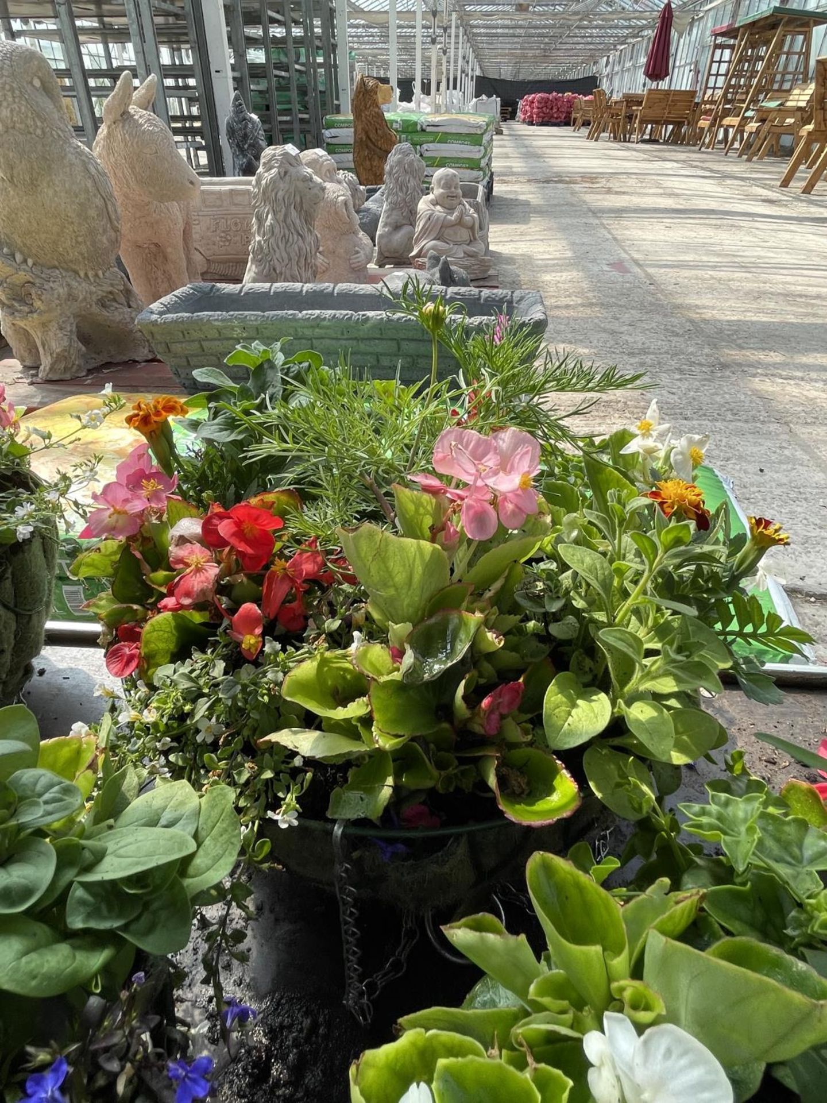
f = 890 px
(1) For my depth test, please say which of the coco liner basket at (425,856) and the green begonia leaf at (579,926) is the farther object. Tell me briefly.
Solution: The coco liner basket, by depth.
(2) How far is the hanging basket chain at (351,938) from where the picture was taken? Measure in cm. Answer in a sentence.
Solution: It's 69.9 centimeters away.
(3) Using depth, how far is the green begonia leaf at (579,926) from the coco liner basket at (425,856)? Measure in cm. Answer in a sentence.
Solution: My estimate is 15.9 centimeters.
